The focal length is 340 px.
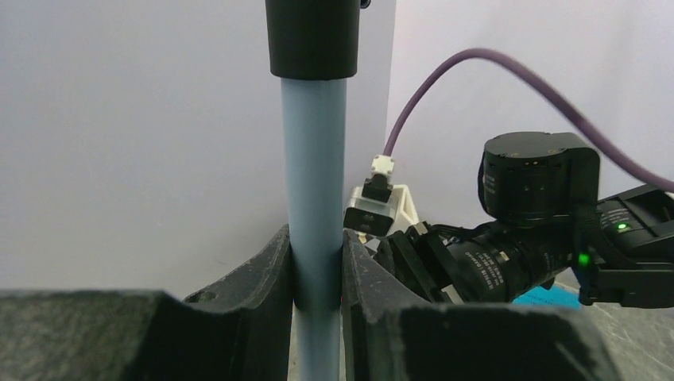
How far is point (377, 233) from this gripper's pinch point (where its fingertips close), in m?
0.158

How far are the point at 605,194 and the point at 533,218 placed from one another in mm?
503

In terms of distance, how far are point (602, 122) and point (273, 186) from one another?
585 millimetres

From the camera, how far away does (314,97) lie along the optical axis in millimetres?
91

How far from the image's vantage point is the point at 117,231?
462 millimetres

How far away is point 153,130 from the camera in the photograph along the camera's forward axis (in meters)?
0.459

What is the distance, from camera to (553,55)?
591 millimetres

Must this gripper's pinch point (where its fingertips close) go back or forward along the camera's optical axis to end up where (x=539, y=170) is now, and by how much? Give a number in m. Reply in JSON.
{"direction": "forward", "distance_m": 0.073}

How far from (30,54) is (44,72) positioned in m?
0.019

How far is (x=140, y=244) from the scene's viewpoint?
1.614 feet

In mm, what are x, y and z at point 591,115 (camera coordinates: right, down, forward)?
(438, -133, 581)

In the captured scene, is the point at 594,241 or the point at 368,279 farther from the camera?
the point at 594,241

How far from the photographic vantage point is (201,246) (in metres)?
0.571

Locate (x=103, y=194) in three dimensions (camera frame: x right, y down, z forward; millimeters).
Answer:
(-299, 2, 437)

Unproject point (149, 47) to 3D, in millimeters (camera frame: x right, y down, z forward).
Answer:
(-234, -183, 427)

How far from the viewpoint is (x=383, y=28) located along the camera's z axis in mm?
749

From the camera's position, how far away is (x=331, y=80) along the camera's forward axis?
90 millimetres

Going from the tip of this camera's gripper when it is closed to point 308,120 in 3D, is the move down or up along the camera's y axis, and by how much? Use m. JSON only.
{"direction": "up", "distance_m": 0.037}

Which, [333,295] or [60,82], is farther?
[60,82]

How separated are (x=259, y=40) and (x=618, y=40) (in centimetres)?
56.2

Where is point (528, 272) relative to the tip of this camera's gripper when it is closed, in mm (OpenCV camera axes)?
(144, 40, 96)

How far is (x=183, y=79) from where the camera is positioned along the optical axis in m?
0.469

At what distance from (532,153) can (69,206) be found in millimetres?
493

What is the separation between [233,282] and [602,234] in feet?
0.826

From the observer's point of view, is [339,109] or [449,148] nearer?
[339,109]

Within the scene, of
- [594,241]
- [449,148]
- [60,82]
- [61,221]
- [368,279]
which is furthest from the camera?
[449,148]

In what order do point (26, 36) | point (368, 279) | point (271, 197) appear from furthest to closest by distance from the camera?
1. point (271, 197)
2. point (26, 36)
3. point (368, 279)
